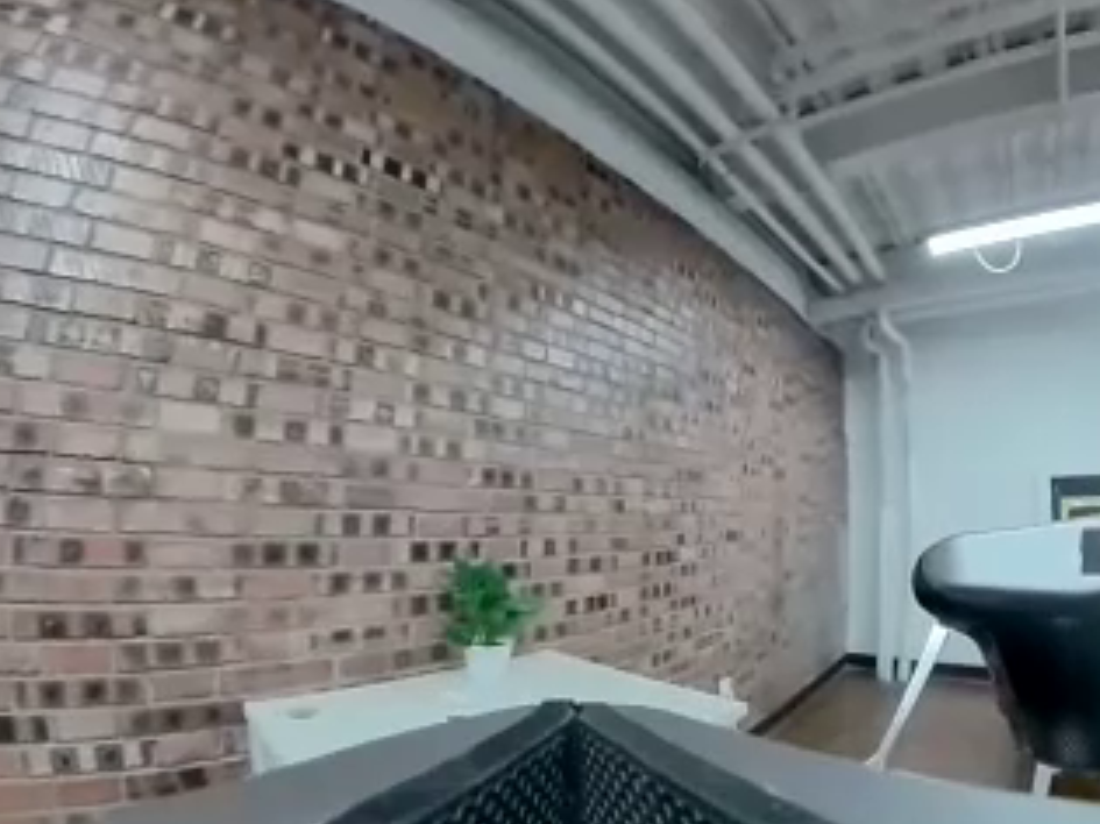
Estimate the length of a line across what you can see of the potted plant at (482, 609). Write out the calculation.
Actual span ≈ 19.8 cm
Endpoints: (461, 650), (503, 570)
Apparent span = √((503 − 461)² + (650 − 570)²) = 90 px
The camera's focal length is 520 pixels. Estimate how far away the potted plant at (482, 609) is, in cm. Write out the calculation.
Depth = focal length × actual span / apparent span = 520 × 19.8 / 90 = 114.4 cm
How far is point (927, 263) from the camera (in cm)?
276.7
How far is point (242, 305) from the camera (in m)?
0.896
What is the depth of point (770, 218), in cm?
222.7
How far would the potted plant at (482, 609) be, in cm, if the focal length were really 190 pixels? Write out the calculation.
Depth = focal length × actual span / apparent span = 190 × 19.8 / 90 = 41.8 cm
